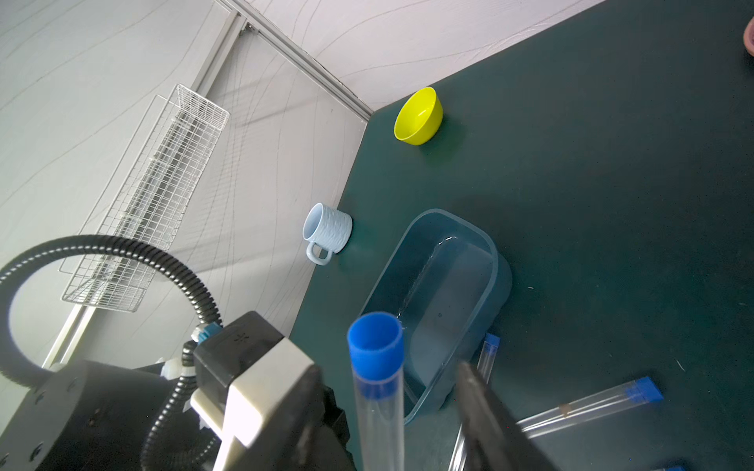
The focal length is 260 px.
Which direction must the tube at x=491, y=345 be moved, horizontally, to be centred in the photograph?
left
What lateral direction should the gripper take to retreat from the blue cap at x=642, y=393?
left
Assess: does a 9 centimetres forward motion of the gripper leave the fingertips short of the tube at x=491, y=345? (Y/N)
Y
